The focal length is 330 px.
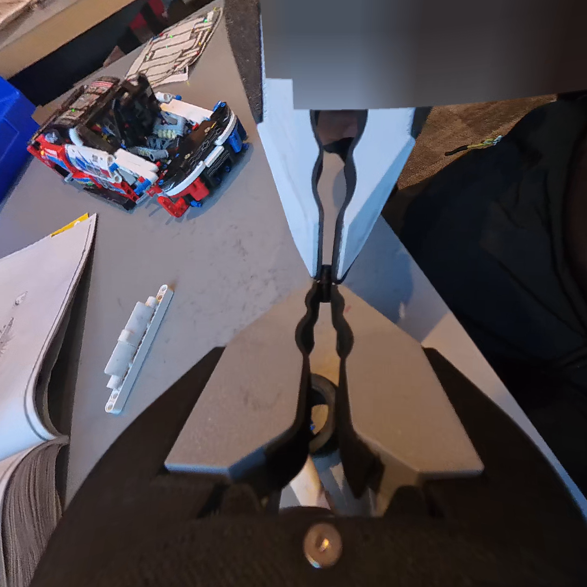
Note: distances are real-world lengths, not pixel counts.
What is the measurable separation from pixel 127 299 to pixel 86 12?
563 mm

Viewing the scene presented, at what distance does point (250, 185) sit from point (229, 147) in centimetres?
4.2

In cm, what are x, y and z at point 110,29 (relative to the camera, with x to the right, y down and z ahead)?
(-30.7, -45.0, 63.8)

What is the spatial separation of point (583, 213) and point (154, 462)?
312 mm

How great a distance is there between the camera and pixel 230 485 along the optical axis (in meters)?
0.061

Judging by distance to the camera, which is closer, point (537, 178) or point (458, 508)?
point (458, 508)

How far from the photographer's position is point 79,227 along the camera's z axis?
1.314 ft

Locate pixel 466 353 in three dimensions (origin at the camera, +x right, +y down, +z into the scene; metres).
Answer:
(0.097, 0.033, 0.169)

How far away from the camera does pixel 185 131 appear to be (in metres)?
0.359

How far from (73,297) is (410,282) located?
0.970 feet

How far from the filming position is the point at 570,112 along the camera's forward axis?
0.935 ft

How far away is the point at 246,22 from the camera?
134 mm

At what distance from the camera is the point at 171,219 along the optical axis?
0.341 m

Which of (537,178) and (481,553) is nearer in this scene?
(481,553)

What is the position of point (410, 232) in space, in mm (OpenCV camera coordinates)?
(126, -64, 339)

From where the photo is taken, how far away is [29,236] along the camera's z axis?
0.435 m

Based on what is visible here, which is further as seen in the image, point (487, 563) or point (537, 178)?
point (537, 178)

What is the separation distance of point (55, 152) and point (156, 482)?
0.457 meters

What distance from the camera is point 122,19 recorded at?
633 millimetres

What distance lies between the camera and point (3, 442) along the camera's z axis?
243 millimetres
